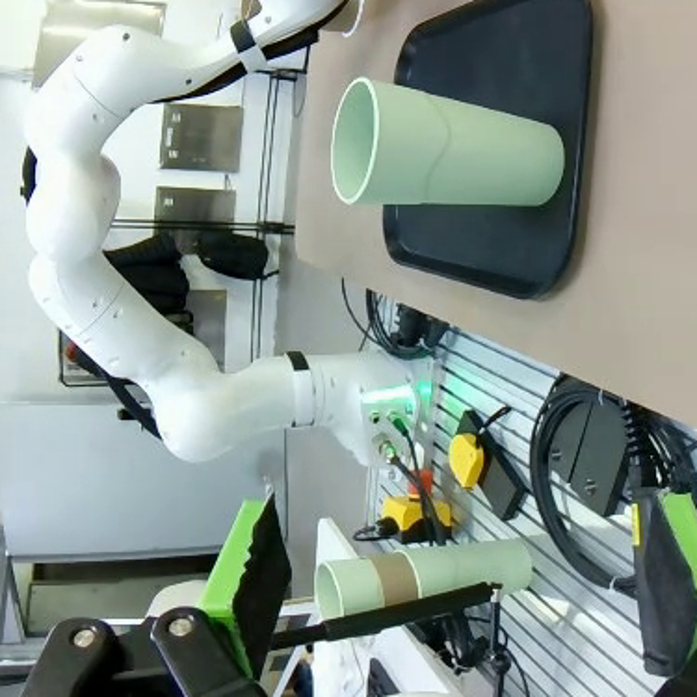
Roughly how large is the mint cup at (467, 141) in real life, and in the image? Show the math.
Real size ≈ 17.2 cm
Edge pixels: (333, 140), (562, 143)
Size in pixels = √((562 - 333)² + (143 - 140)²) = 229 px
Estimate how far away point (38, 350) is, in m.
3.705
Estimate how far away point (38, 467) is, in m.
3.664
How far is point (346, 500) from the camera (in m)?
3.453
